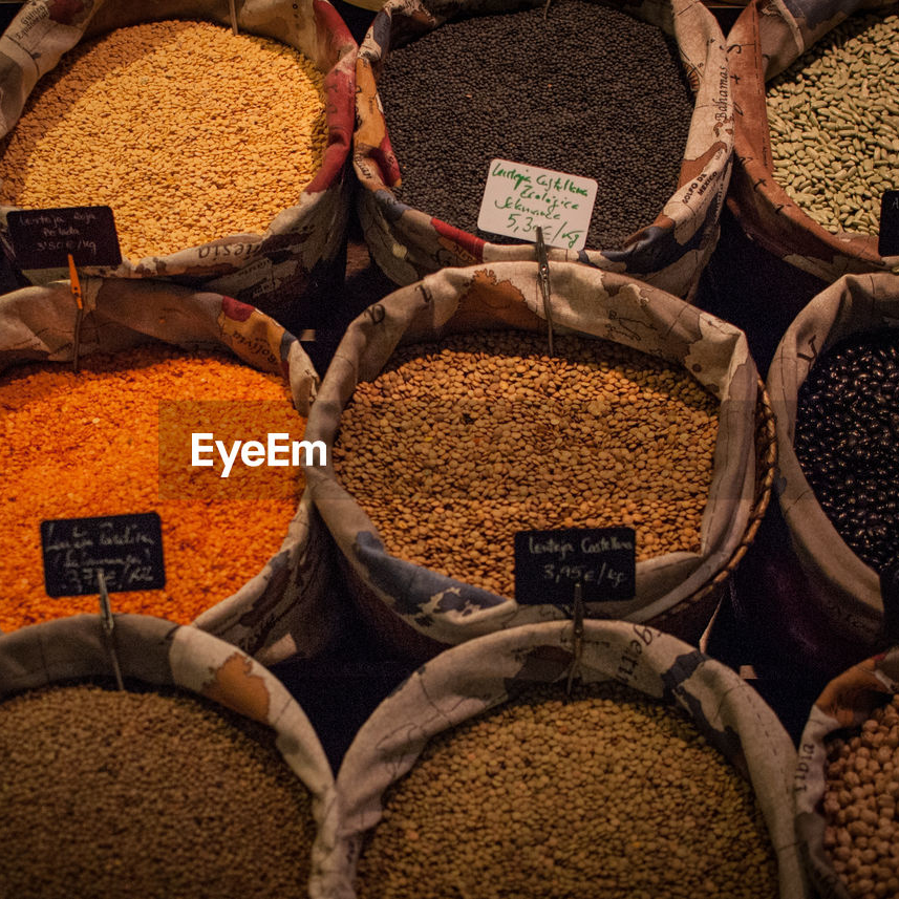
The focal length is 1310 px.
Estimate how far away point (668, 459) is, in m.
0.926
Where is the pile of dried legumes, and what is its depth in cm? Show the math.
Position in the image: (523, 450)
Opposite edges: (334, 455), (712, 442)
Size in the image = √((712 - 334)² + (455 - 442)²) = 378 px
True size ≈ 27.2 cm
Distance from the camera = focal length · true size / size in the image = 1310 · 27.2 / 378 = 94.3 cm
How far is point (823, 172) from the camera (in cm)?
107.5
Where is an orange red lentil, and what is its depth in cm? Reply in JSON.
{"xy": [111, 474], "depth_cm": 93.7}
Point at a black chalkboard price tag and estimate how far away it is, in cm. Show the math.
Position in the image: (574, 565)
Opposite edges: (514, 569), (634, 560)
Size in the image = √((634 - 514)² + (569 - 560)²) = 120 px
True size ≈ 7.5 cm
Distance from the camera = focal length · true size / size in the image = 1310 · 7.5 / 120 = 81.9 cm
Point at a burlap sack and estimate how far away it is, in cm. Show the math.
Position in the image: (518, 306)
Opposite edges: (325, 519), (748, 359)
Size in the image = √((748 - 325)² + (519 - 359)²) = 452 px
True size ≈ 31.6 cm
Distance from the camera = focal length · true size / size in the image = 1310 · 31.6 / 452 = 91.6 cm
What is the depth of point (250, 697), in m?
0.798
